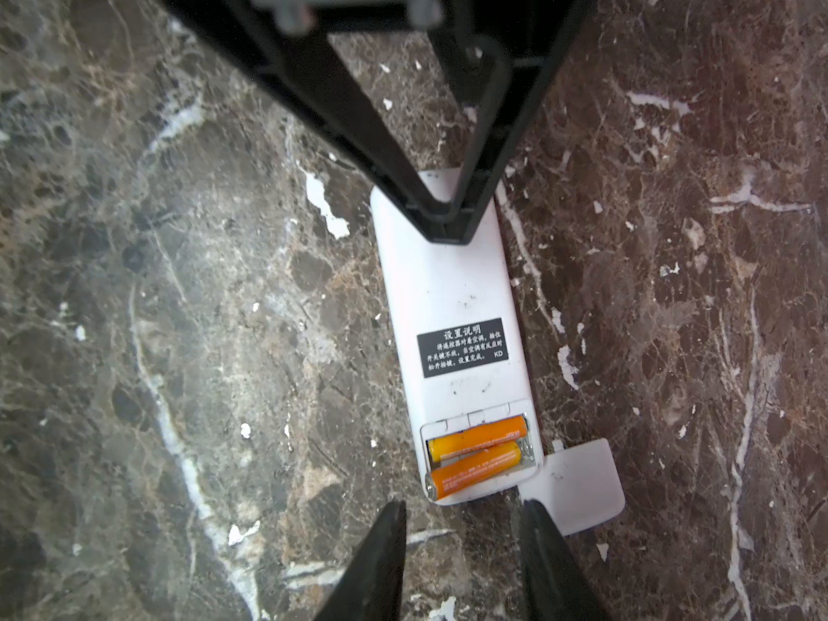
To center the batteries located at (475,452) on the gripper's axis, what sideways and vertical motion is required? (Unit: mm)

right 8 millimeters; down 26 millimeters

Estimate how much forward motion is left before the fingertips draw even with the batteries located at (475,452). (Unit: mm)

48 millimeters

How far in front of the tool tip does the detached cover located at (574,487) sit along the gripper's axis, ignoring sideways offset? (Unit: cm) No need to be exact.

5 centimeters

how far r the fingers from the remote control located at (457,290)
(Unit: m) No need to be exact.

0.08 meters

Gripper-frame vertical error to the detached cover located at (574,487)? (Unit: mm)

down 51 millimeters

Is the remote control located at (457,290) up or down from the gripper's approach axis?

up

